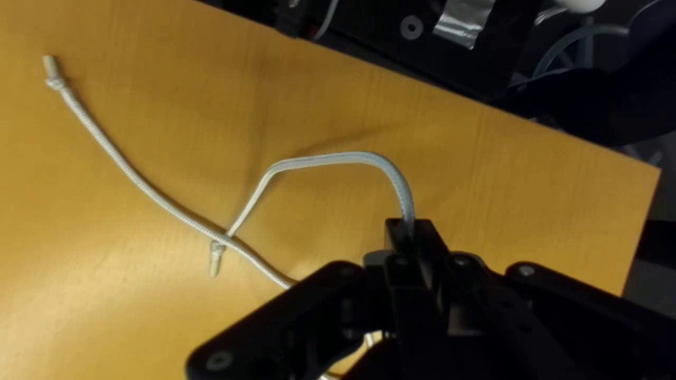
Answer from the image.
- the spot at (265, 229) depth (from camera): 0.33 metres
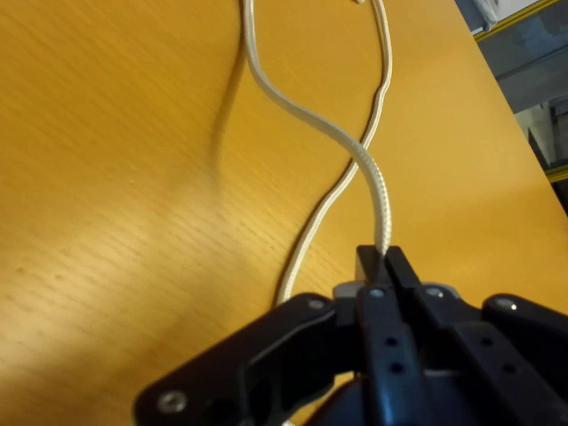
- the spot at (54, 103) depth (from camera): 0.17 metres
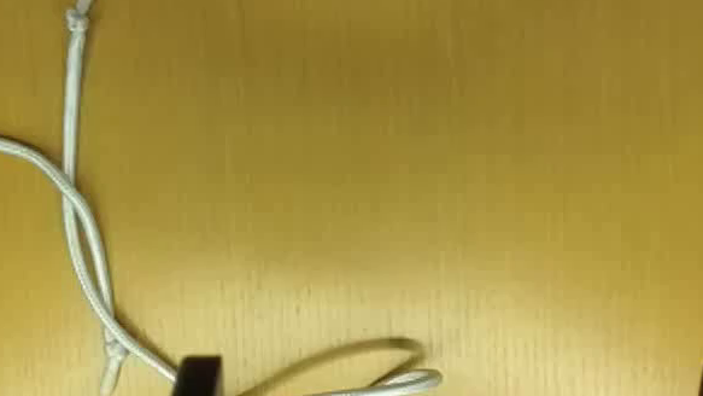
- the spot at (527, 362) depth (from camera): 0.46 metres
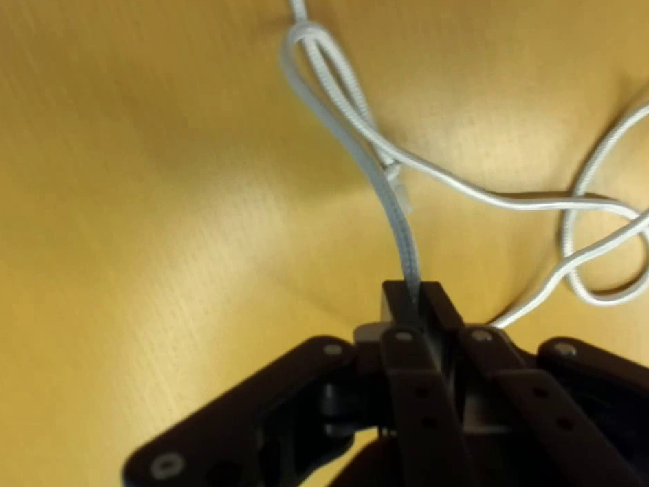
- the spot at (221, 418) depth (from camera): 0.10 metres
